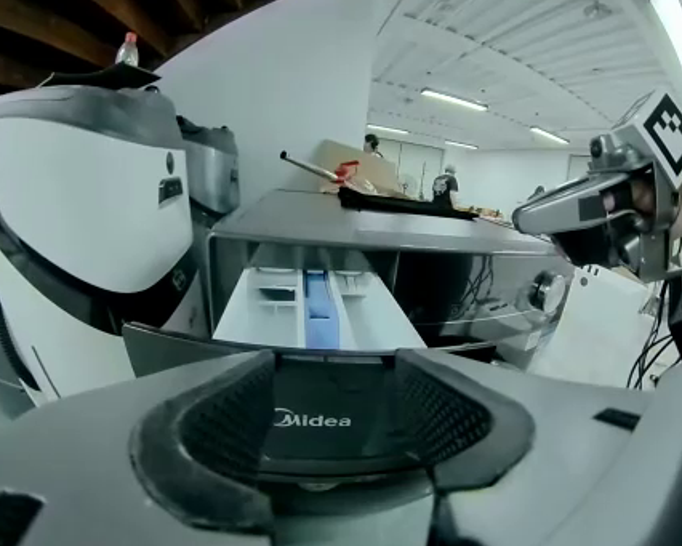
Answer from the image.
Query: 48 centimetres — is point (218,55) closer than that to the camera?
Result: Nope.
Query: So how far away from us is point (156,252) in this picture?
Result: Around 44.9 centimetres.
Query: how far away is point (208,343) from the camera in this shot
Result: Around 10.4 centimetres.
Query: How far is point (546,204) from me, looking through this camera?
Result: Around 16.6 centimetres.
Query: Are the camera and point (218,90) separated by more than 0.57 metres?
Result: Yep.
